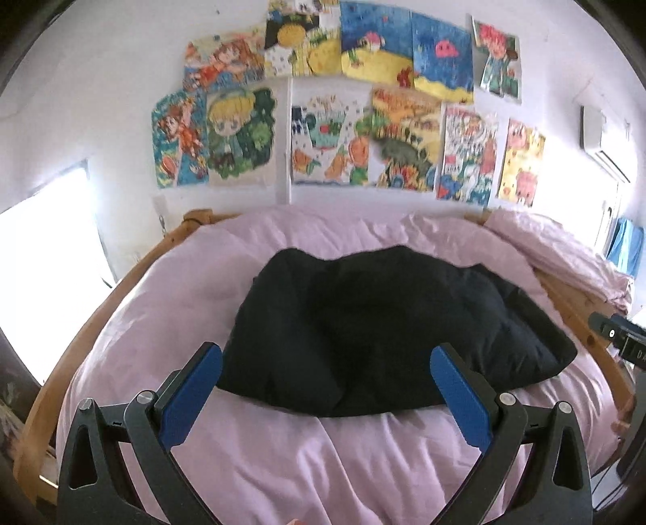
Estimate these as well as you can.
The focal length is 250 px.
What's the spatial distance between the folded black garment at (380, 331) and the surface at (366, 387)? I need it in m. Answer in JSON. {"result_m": 0.063}
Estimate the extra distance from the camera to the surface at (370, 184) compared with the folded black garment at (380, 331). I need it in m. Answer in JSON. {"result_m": 0.560}
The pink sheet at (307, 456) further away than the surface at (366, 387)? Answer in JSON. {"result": false}
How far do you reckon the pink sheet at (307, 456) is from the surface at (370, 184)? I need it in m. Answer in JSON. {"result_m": 0.816}
